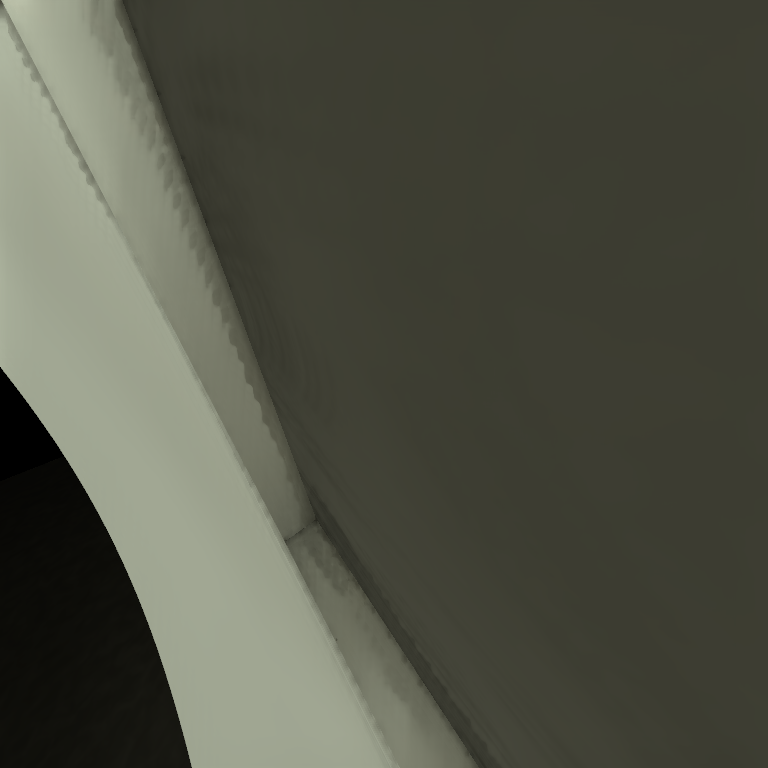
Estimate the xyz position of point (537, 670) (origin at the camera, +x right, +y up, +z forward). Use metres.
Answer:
(0.157, -0.293, 0.289)

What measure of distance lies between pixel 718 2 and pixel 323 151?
0.716 ft

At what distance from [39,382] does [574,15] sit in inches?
6.66

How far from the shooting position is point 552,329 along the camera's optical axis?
0.466 ft

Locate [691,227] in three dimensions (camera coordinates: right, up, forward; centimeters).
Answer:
(10.2, 5.2, 9.4)

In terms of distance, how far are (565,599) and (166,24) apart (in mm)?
766

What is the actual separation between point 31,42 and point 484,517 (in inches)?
35.83

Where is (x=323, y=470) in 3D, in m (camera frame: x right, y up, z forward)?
(-0.155, -0.222, 0.725)

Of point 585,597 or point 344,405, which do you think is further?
point 344,405

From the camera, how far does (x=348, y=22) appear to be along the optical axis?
16.2 centimetres

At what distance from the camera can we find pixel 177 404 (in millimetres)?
61

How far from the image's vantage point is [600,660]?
0.693 ft

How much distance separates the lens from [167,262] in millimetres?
625

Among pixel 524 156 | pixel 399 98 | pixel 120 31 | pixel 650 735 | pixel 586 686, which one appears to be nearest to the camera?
pixel 524 156

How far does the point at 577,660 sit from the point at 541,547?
0.114 m

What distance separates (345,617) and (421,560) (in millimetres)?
796

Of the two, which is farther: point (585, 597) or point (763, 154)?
point (585, 597)

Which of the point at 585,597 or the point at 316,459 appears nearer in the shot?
the point at 585,597

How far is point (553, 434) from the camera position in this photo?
0.166m

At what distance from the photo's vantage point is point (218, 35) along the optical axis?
0.906 ft

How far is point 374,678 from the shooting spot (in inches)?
33.42

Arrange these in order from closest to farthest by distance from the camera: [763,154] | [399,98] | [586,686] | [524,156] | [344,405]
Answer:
[763,154] → [524,156] → [399,98] → [586,686] → [344,405]

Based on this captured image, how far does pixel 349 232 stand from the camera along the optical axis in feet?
0.787
